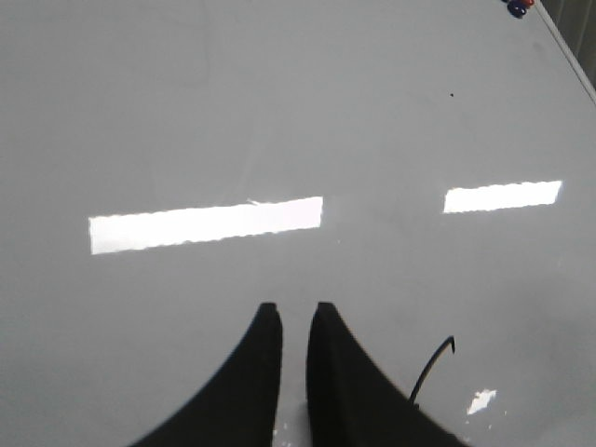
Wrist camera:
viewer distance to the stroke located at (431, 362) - 325 millimeters.
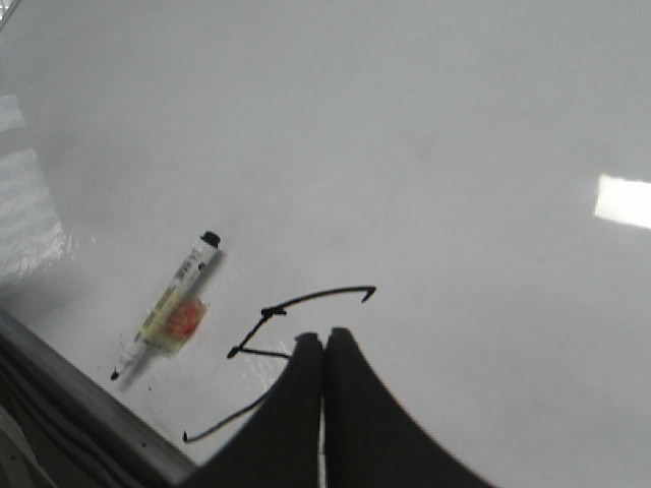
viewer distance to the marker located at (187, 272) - 365 millimeters.
